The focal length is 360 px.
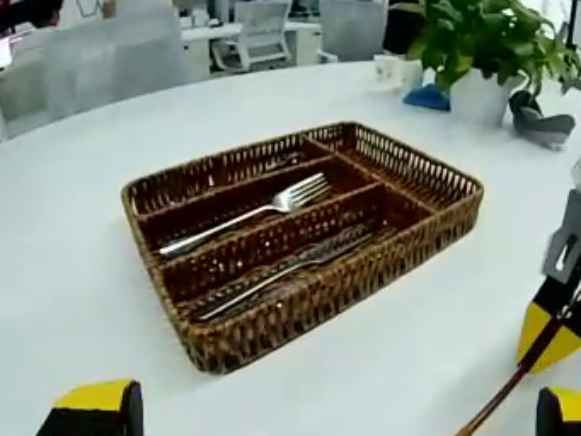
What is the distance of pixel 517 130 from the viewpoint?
67.5cm

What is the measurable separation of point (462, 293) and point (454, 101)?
0.575 metres

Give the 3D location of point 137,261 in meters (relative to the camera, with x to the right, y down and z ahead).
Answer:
(-0.163, 0.045, 0.355)

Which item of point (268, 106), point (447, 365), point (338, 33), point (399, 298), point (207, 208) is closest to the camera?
point (447, 365)

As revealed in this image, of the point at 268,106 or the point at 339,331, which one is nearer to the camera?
the point at 339,331

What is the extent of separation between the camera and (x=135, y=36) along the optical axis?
90.9 centimetres

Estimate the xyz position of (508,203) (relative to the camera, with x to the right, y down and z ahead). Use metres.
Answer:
(0.297, -0.019, 0.428)

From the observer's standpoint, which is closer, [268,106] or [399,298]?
[399,298]

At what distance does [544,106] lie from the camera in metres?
0.875

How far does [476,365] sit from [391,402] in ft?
0.254

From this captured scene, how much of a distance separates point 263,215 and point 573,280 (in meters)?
0.310

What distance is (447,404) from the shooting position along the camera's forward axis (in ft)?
0.702

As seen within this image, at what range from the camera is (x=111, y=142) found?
0.642m

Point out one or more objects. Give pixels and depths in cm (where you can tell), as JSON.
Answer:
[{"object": "white table", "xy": [33, 251]}, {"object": "wicker tray", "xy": [300, 244], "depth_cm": 35.1}]

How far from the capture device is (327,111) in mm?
732

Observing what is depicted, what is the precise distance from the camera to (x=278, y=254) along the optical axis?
1.114ft

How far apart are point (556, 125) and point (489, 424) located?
0.639 meters

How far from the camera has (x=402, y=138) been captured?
605 millimetres
